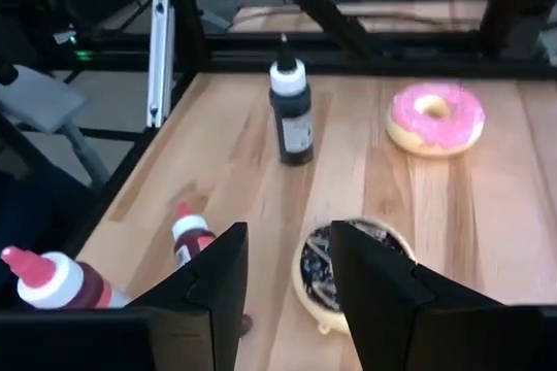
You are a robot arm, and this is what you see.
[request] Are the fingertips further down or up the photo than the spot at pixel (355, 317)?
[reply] up
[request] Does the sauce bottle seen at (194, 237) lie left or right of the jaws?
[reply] left
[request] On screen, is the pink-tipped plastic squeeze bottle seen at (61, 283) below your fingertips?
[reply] yes
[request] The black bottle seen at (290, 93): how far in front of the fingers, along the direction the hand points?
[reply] 17.0 cm
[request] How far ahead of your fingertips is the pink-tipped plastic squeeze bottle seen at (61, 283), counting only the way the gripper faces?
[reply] 4.5 cm
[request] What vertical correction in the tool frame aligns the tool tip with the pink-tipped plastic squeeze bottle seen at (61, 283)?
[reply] down: 5.2 cm
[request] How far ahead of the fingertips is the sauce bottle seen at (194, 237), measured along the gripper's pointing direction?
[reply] 11.7 cm
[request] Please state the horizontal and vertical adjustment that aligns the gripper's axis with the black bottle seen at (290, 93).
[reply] right: 0.8 cm, then up: 3.0 cm
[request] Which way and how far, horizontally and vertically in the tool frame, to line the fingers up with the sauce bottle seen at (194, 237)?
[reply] left: 6.2 cm, then down: 6.6 cm
